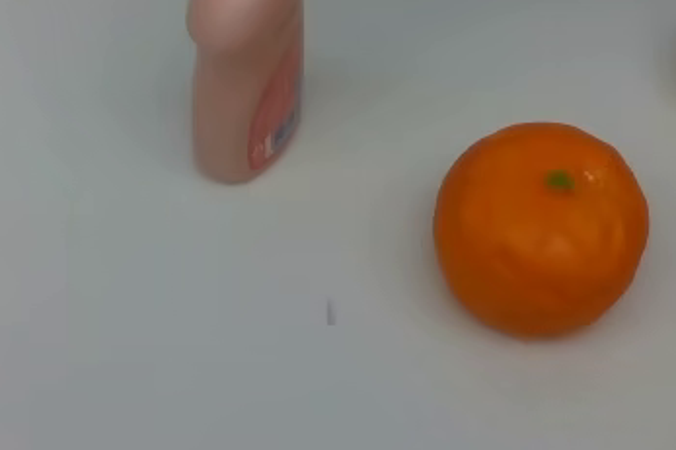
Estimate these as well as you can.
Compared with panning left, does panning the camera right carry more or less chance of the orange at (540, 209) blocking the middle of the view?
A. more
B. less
A.
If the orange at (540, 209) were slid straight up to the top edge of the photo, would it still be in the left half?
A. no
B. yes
A.
